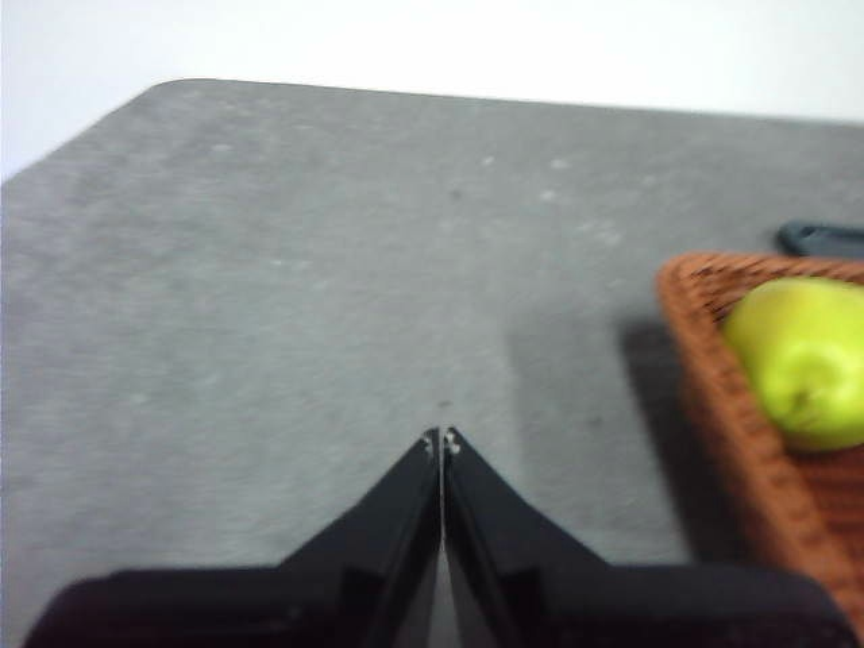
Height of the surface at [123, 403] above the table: 0.0 centimeters
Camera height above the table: 20.7 centimeters
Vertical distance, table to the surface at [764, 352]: 6.5 centimeters
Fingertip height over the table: 10.7 centimeters
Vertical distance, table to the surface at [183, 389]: 0.0 centimeters
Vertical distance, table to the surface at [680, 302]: 6.4 centimeters
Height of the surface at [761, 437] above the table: 6.5 centimeters
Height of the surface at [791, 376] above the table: 6.4 centimeters
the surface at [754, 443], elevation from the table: 6.4 centimeters
